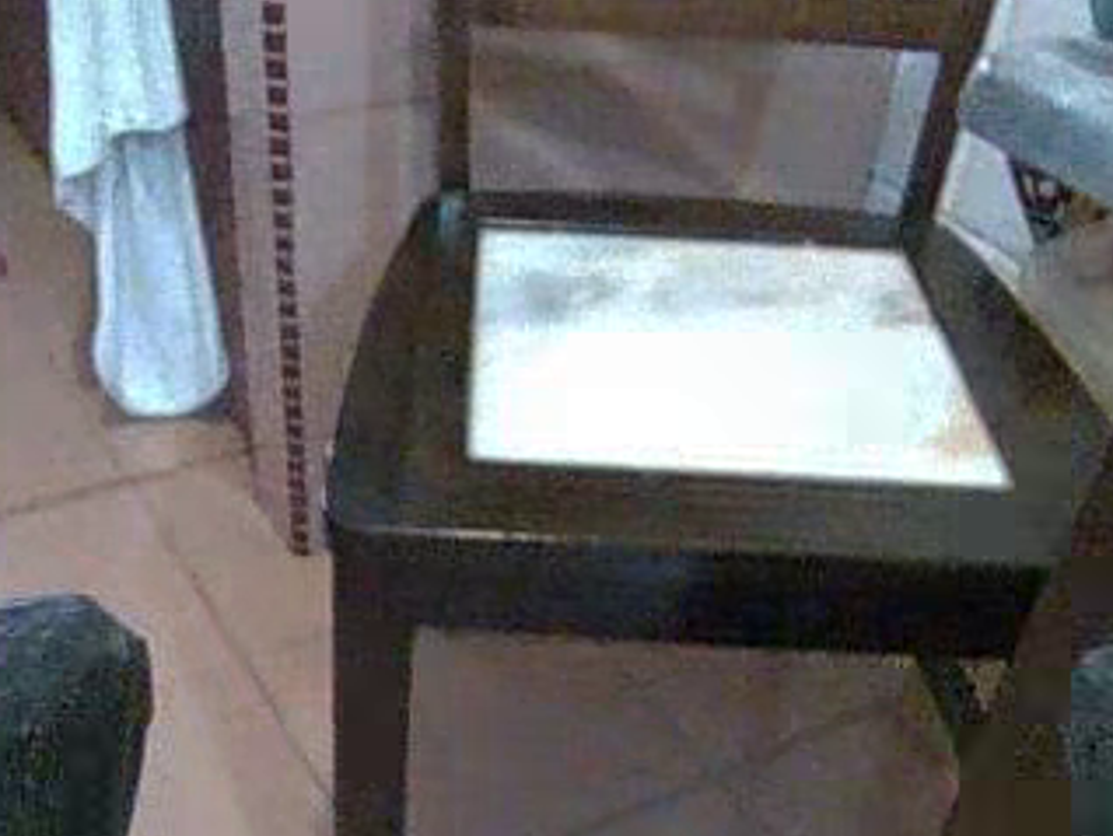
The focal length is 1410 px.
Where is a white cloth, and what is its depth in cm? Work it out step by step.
Location: (117, 71)
Edges: (53, 103), (181, 83)
Size in pixels = √((181 - 53)² + (103 - 83)²) = 130 px
Real size ≈ 10.2 cm
Distance = focal length · real size / size in pixels = 1410 · 10.2 / 130 = 110.6 cm
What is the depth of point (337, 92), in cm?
99.0
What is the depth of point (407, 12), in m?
0.975
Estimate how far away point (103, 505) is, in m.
1.273
